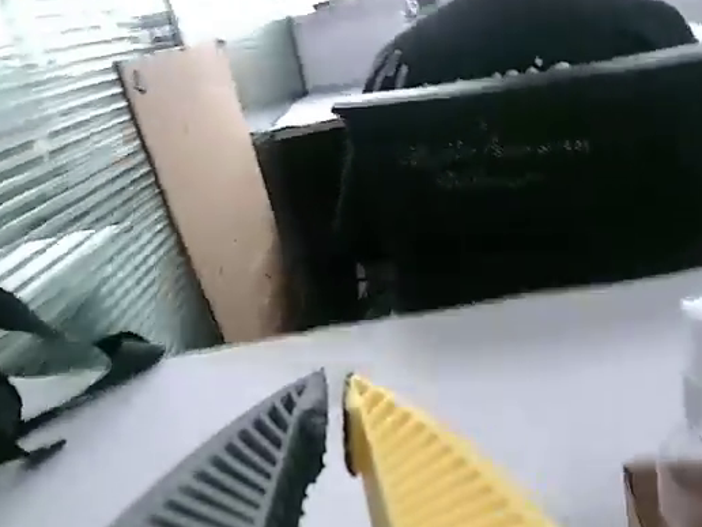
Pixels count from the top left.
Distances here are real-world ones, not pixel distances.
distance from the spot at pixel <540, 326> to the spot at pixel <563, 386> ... 2.5 in
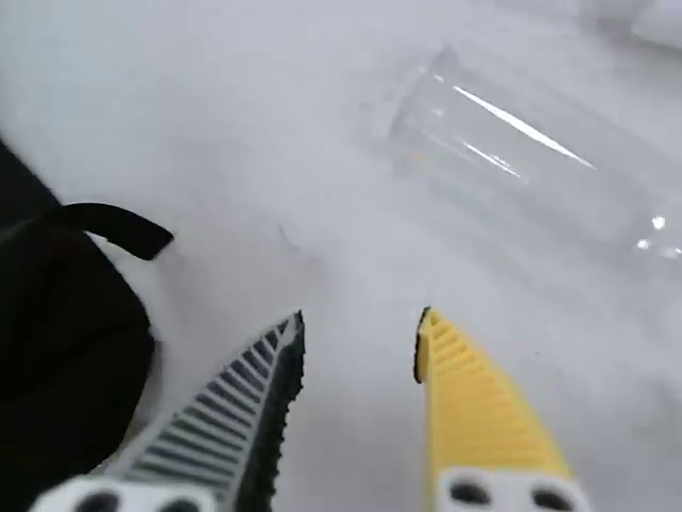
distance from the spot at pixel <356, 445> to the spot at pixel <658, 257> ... 6.3 in
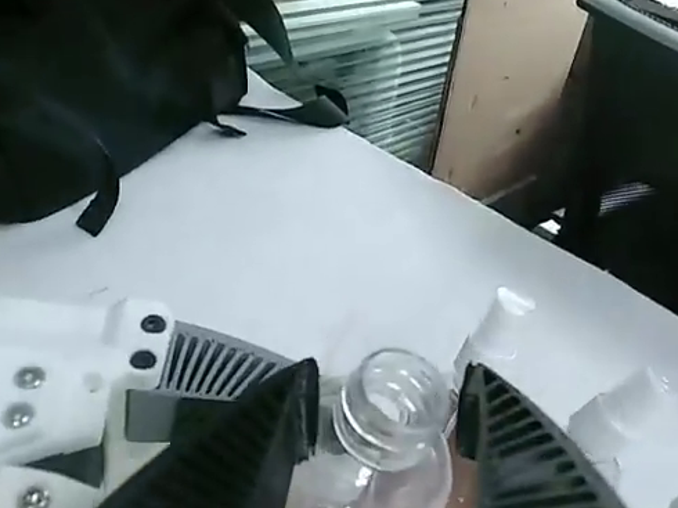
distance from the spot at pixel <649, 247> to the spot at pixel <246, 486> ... 25.6 in
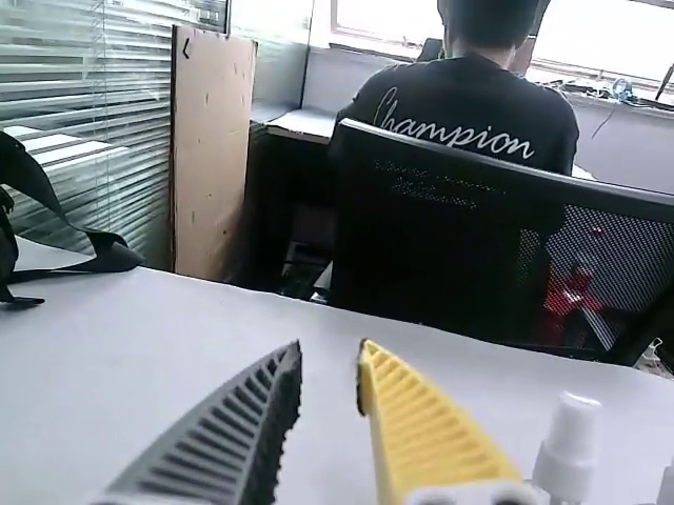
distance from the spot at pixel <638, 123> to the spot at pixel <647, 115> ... 1.8 in
